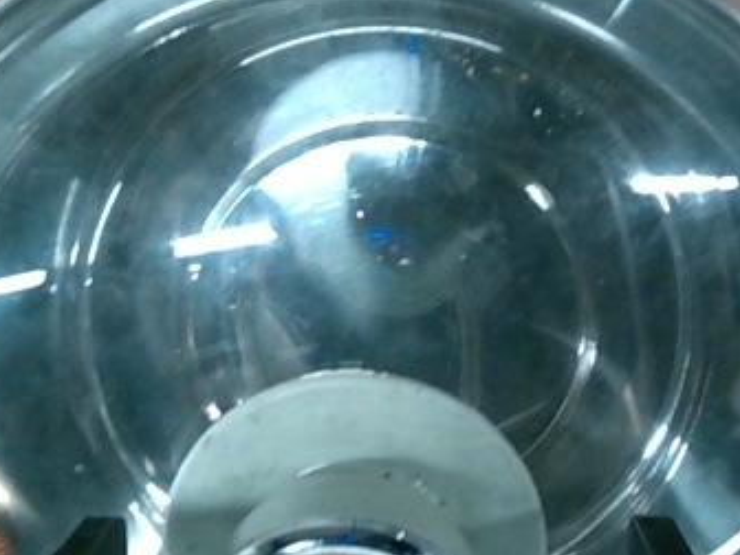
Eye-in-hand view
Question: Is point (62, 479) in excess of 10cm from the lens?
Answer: Yes.

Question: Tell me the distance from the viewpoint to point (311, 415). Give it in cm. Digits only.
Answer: 15.2

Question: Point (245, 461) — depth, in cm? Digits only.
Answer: 15.4

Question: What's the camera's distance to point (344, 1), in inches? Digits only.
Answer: 6.9

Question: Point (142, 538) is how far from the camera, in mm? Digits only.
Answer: 214

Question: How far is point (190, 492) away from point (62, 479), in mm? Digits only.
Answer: 73

